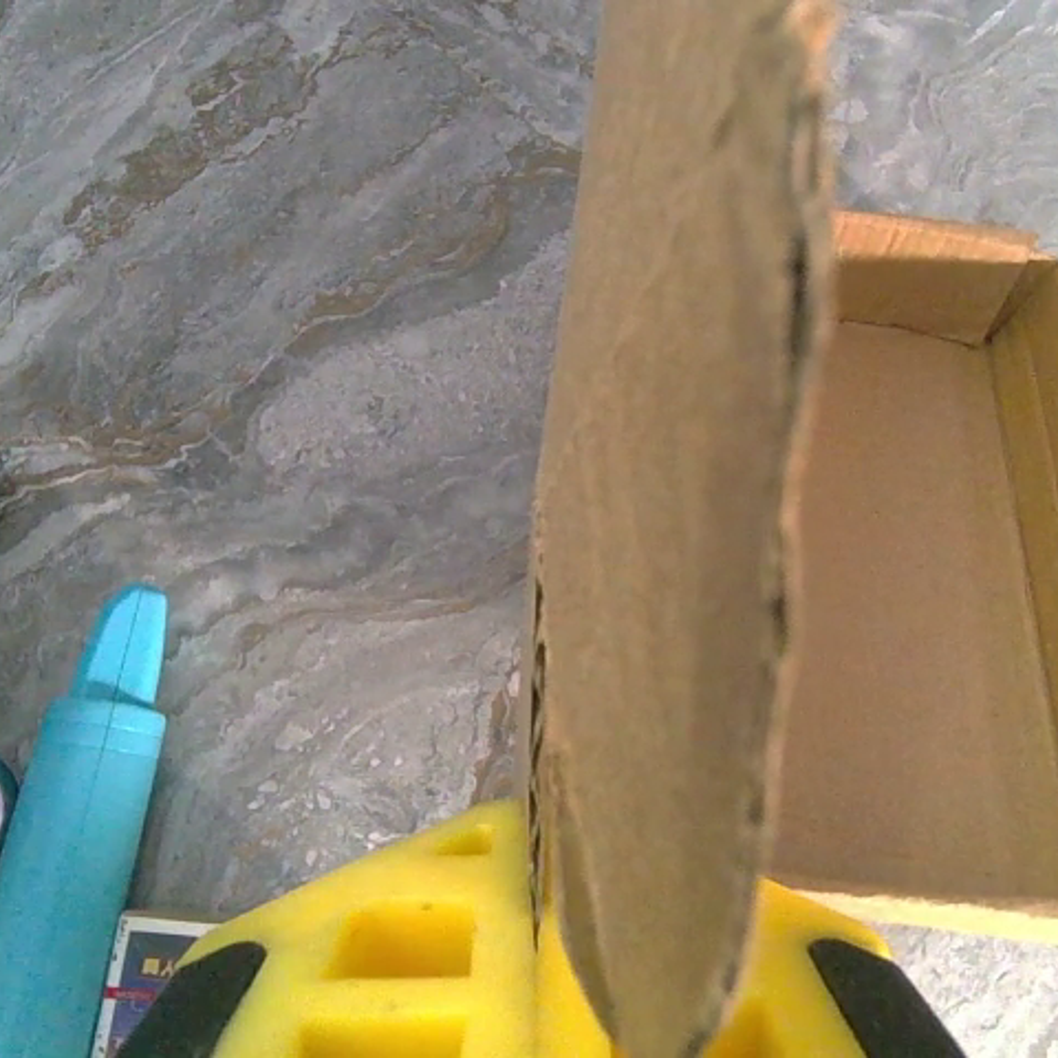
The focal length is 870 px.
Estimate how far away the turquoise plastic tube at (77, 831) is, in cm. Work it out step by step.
True span ≈ 3.2 cm
Endpoints: (15, 812), (137, 850)
Span in pixels = √((137 - 15)² + (850 - 812)²) = 128 px
Depth = focal length × true span / span in pixels = 870 × 3.2 / 128 = 21.8 cm
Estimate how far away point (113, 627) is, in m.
0.244
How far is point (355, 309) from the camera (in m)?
0.307
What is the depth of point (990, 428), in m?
0.279
